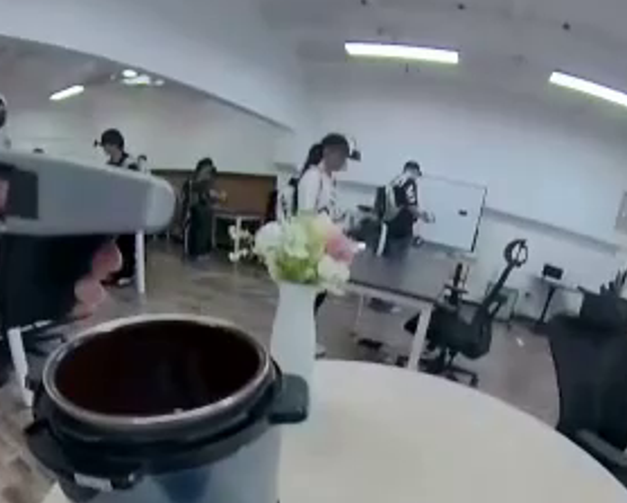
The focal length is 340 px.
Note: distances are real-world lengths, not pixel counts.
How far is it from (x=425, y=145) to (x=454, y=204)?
3.166ft

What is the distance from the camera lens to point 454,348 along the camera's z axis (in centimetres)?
207.0

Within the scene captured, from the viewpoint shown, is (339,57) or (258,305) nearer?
(258,305)

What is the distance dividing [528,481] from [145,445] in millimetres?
610

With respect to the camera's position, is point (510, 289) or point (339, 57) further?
point (339, 57)

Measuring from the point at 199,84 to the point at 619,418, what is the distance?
4503 mm

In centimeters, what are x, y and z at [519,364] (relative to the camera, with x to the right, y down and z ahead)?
(204.5, 102.7, 284.4)

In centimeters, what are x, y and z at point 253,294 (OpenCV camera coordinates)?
(-71.7, 49.0, 408.2)

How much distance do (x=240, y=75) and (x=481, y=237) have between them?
3.86m

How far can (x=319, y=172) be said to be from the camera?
239.6cm

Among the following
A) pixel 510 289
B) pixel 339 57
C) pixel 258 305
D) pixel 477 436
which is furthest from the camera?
pixel 339 57

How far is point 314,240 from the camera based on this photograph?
0.60 metres

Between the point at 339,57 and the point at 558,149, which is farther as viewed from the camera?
the point at 339,57

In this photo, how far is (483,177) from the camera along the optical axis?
180.93 inches

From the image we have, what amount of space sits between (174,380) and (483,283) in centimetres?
501.1

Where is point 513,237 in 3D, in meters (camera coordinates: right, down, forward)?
(2.819, -0.326, 4.477)

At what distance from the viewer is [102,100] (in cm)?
633.7

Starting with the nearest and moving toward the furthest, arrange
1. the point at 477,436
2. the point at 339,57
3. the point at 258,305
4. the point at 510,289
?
the point at 477,436 → the point at 258,305 → the point at 510,289 → the point at 339,57

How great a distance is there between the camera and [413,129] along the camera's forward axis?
4988mm

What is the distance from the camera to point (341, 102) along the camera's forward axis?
5440 millimetres

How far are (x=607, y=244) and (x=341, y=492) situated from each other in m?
5.37

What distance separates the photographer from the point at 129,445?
213mm

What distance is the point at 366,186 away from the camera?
5.33 metres
